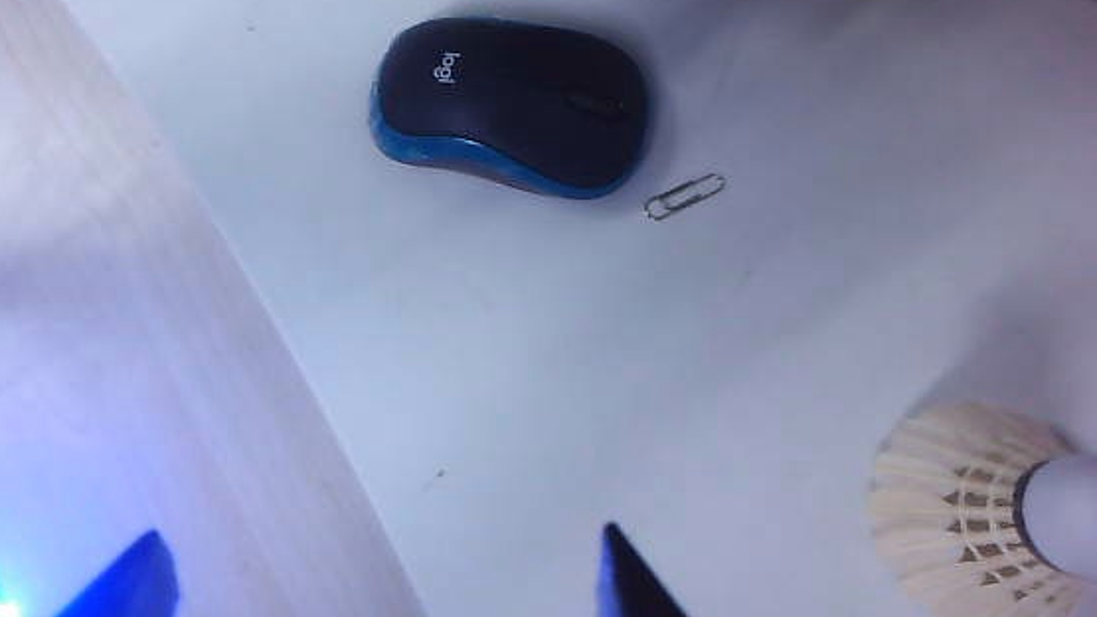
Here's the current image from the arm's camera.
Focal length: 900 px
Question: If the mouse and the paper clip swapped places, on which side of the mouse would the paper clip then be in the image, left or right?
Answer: left

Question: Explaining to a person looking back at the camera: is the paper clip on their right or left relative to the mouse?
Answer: left

